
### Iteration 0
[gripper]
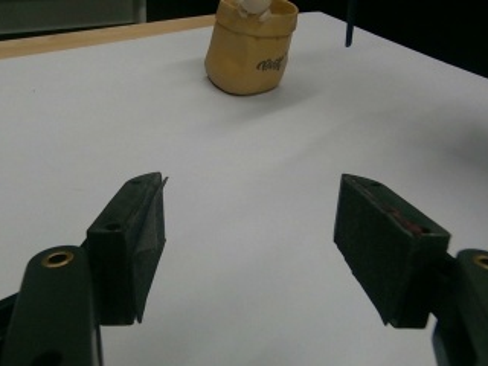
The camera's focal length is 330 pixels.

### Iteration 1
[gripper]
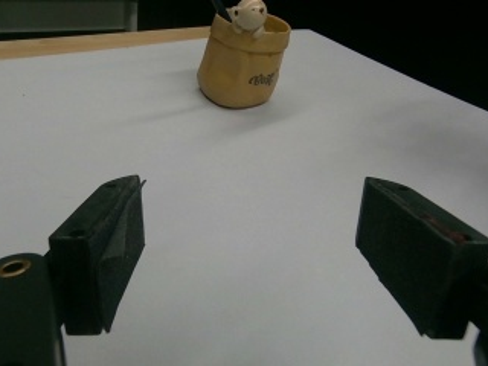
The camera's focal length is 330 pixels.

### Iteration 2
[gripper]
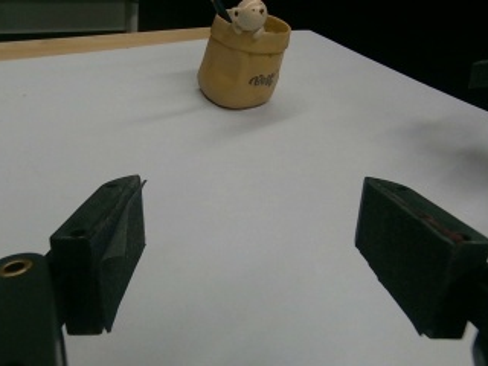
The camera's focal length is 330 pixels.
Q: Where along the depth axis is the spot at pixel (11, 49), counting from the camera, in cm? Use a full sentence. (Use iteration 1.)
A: The spot at pixel (11, 49) has a depth from the camera of 37.0 centimeters.
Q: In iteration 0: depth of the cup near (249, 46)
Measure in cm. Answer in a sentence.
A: The distance between the camera and the cup near (249, 46) comes out to 30.4 centimeters.
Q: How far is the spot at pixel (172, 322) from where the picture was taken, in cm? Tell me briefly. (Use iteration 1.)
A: The depth of the spot at pixel (172, 322) is 16.1 centimeters.
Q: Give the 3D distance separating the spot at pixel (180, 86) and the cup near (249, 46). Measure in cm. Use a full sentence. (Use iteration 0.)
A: The distance of the spot at pixel (180, 86) from the cup near (249, 46) is about 8.0 centimeters.
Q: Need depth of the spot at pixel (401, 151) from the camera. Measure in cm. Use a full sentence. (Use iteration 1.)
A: Looking through the camera, the spot at pixel (401, 151) is about 35.8 centimeters away.
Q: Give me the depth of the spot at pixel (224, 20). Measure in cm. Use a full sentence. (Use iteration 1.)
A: The estimated depth of the spot at pixel (224, 20) from the camera is 29.5 centimeters.
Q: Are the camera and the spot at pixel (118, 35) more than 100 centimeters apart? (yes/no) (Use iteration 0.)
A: No.
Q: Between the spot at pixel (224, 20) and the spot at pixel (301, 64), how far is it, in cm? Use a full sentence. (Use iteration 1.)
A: The distance of the spot at pixel (301, 64) from the spot at pixel (224, 20) is about 22.5 centimeters.
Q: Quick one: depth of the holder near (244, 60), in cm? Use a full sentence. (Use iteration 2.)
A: The z-distance from the camera to the holder near (244, 60) is 30.8 centimeters.
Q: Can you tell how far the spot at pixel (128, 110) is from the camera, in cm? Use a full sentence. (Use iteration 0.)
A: In camera coordinates, the spot at pixel (128, 110) has a depth of 28.5 centimeters.
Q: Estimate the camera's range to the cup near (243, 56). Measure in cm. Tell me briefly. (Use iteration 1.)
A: The scene depth at the cup near (243, 56) is 30.6 centimeters.
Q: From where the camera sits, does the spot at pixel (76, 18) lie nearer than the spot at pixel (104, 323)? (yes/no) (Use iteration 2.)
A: No.
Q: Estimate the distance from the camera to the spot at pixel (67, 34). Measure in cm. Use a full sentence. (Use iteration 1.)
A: The spot at pixel (67, 34) lies at roughly 147.4 centimeters from the camera.
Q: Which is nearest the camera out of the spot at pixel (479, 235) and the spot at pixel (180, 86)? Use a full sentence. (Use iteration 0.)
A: Comparing how far the spot at pixel (479, 235) and the spot at pixel (180, 86) are from the camera, the nearer is the spot at pixel (479, 235).
